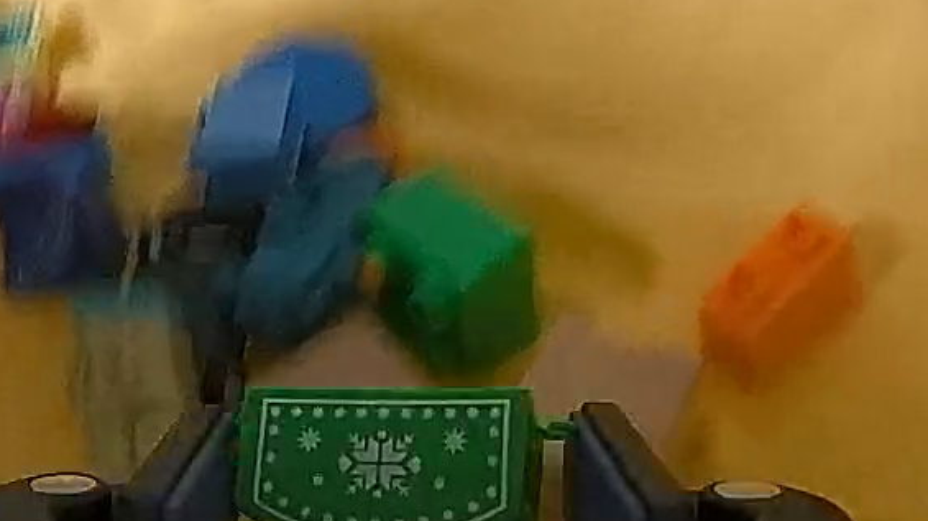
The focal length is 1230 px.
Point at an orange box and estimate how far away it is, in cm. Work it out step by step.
Position in the image: (794, 280)
Edges: (715, 362), (850, 232)
Apparent size = sqrt((850 - 715)^2 + (362 - 232)^2) = 187 px
Actual size: about 3.7 cm
Depth = focal length * actual size / apparent size = 1230 * 3.7 / 187 = 24.3 cm
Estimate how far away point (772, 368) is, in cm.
23.1
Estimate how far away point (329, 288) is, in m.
0.240
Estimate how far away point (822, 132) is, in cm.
27.3
